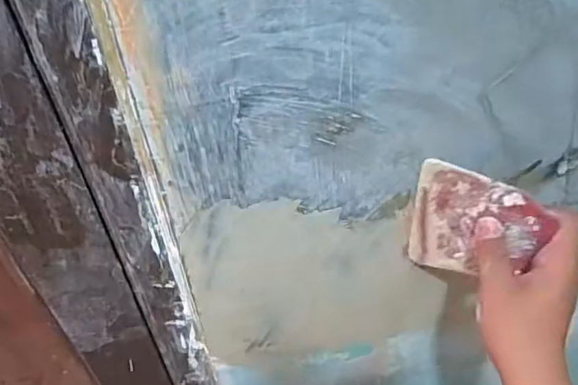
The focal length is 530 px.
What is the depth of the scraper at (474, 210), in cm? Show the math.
Opposite edges: (412, 203), (555, 235)
Physical size ≈ 11.6 cm
Apparent size = sqrt((555 - 412)^2 + (235 - 203)^2) = 147 px
Distance = focal length * physical size / apparent size = 530 * 11.6 / 147 = 41.8 cm
